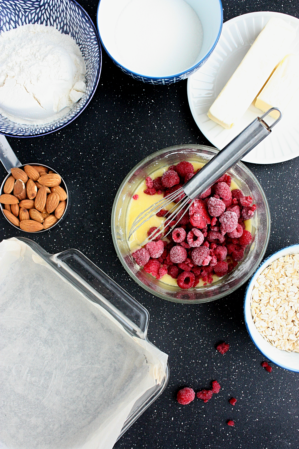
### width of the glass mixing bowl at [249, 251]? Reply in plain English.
7.4 inches, roughly.

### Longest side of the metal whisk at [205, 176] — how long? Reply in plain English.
I'd put the metal whisk at [205, 176] at 7.7 inches.

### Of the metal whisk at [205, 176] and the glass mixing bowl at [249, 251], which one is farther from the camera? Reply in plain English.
The glass mixing bowl is further away.

